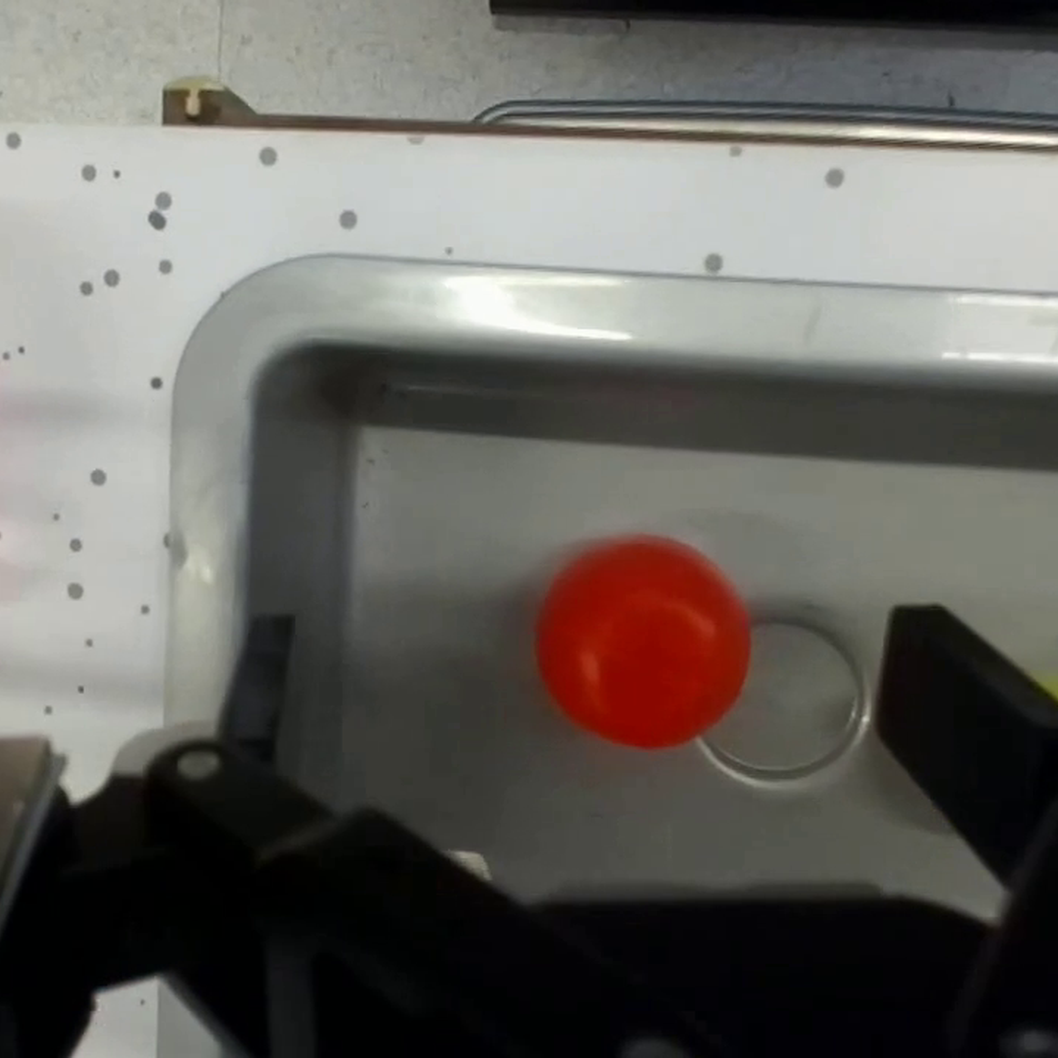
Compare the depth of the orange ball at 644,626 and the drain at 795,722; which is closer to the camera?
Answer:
The orange ball
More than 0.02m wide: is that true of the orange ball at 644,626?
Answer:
Yes
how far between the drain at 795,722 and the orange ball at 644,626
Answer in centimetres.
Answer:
About 5.8cm
